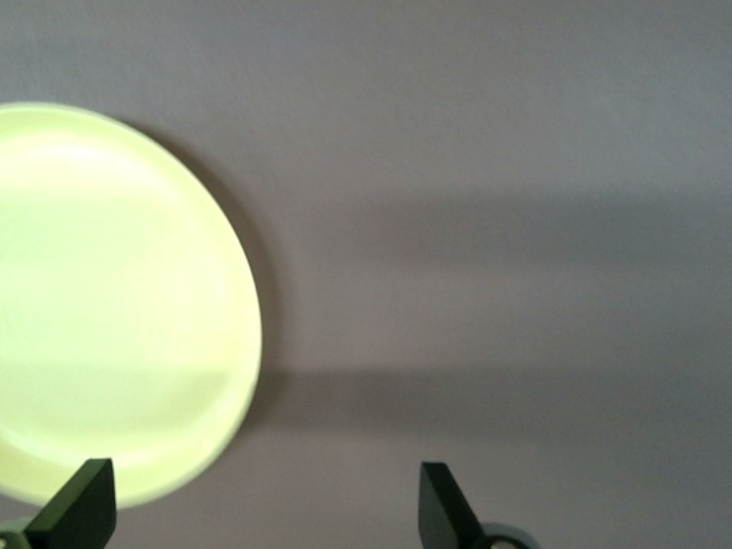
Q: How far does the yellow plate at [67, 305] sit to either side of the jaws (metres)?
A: Left: 0.100 m
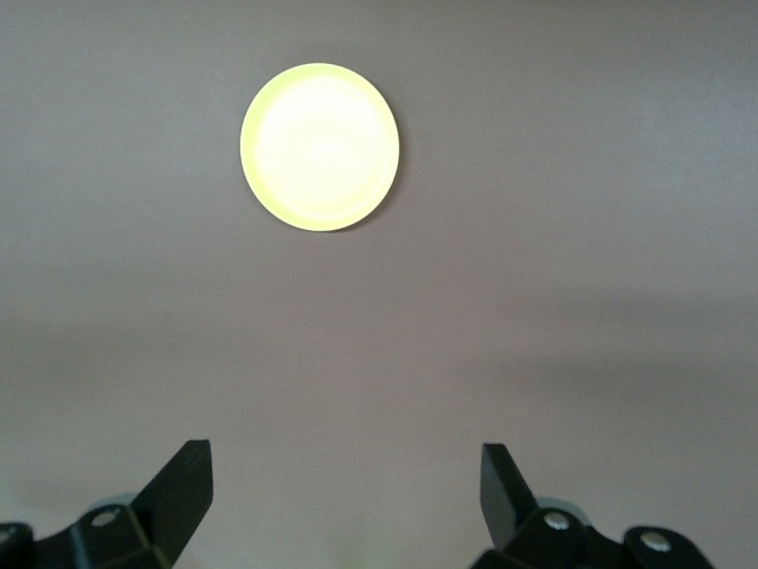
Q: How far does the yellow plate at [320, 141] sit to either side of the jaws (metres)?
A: Left: 0.058 m
